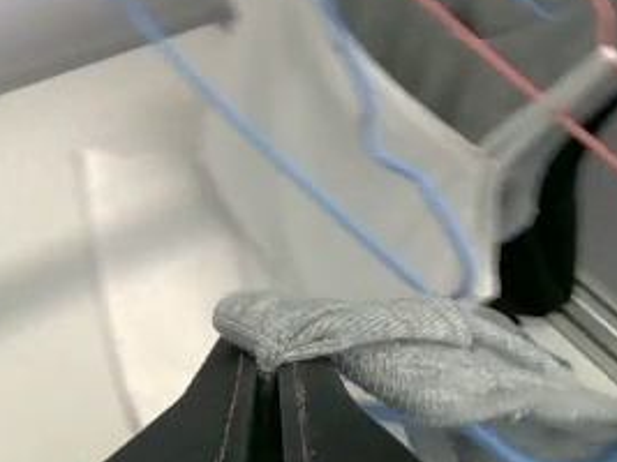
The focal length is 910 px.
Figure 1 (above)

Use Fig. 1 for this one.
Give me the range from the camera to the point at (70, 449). 59.8 centimetres
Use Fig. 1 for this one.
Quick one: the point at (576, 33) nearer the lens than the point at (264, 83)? yes
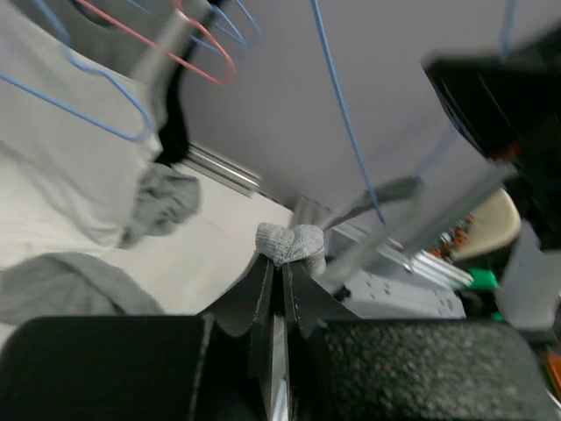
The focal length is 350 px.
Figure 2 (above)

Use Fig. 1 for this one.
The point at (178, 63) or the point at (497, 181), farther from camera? the point at (178, 63)
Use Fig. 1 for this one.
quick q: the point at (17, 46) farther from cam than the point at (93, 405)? yes
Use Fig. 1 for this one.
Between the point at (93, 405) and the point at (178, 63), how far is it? 36.6 centimetres
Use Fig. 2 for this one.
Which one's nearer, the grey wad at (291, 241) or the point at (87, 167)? the grey wad at (291, 241)
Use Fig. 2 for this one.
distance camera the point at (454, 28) 50.8 centimetres
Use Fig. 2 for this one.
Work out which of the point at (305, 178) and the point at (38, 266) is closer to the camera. the point at (38, 266)
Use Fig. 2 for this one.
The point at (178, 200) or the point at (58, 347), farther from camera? the point at (178, 200)
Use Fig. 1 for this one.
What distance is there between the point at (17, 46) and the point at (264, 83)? 31.5 centimetres
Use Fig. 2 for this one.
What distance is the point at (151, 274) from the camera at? 52.2 centimetres
